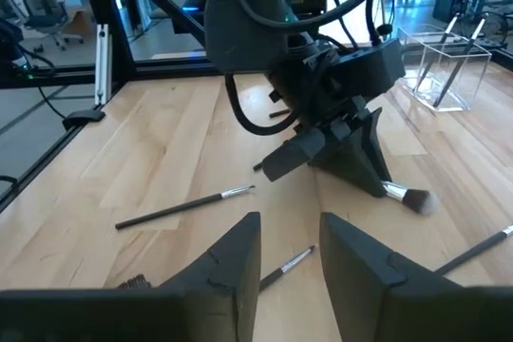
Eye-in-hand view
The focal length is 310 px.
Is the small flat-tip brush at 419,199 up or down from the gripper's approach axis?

down

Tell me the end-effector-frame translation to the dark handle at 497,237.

right by 0.186 m, down by 0.086 m, forward by 0.127 m

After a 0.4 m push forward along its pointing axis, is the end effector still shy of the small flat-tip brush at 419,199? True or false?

false

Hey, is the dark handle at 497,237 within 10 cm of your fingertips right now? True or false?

false

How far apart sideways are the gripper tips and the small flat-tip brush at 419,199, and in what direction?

right by 0.135 m

